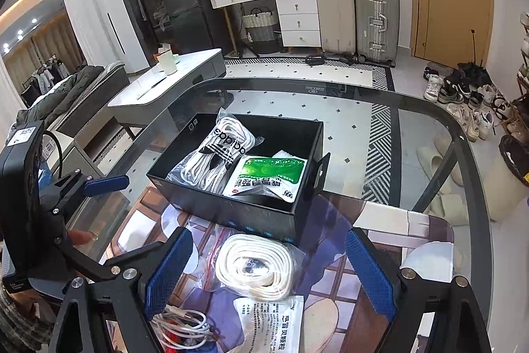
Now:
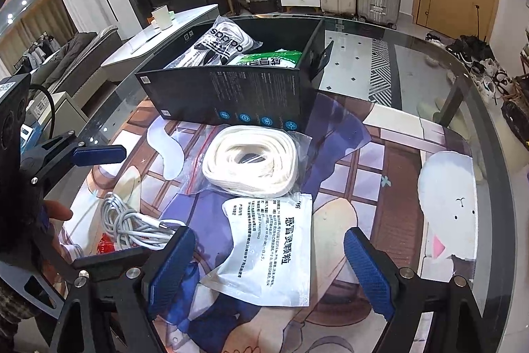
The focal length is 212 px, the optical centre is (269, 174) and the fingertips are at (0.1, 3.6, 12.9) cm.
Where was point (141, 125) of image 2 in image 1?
[155, 210]
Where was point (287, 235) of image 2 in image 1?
[283, 329]
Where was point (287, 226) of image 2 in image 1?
[283, 322]
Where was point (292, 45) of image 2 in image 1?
[292, 144]
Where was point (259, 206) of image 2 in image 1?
[262, 308]
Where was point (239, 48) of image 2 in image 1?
[242, 151]
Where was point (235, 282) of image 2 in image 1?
out of view
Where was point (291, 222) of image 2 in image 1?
[287, 320]
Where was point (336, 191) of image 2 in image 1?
[323, 293]
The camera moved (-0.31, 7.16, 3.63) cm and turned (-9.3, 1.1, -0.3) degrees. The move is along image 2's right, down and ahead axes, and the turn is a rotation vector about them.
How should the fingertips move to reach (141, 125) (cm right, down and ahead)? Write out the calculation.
Match in image 1: (155, 210)
Lens distortion: too large to triangulate
Estimated depth ≈ 23.7 cm
Right of the camera ≈ -17.0 cm
Down from the camera ≈ -6.4 cm
From the fingertips = (right, down, depth) - fingertips = (-17.0, -6.4, 23.7) - (0.1, 3.6, 12.9) = (-17.1, -10.0, 10.8) cm
Between the fingers? no
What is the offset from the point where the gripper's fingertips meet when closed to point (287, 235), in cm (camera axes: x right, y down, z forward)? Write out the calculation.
Match in image 1: (283, 329)
Lens distortion: too large to triangulate
Estimated depth ≈ 13.6 cm
Right of the camera ≈ 1.1 cm
Down from the camera ≈ 4.1 cm
From the fingertips = (right, down, depth) - fingertips = (1.1, 4.1, 13.6) - (0.1, 3.6, 12.9) = (1.0, 0.5, 0.7) cm
Between the fingers? maybe
